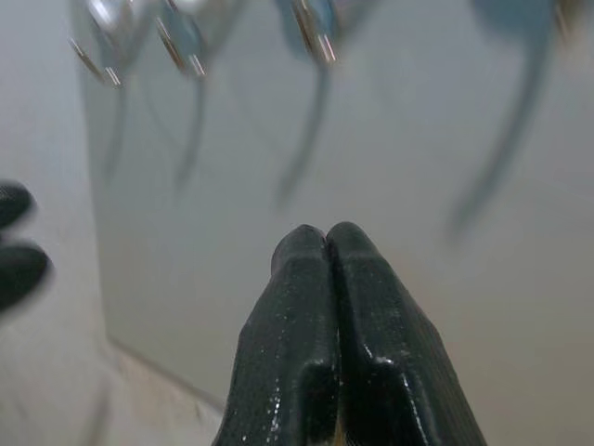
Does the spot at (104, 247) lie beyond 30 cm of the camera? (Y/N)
N

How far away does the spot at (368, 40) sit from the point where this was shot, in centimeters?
around 12.0 cm

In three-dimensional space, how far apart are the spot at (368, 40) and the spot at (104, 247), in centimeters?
around 20.6 cm

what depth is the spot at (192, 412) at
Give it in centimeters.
around 21.6 cm

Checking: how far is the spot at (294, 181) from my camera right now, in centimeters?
around 14.5 cm

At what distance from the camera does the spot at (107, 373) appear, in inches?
around 10.7 in

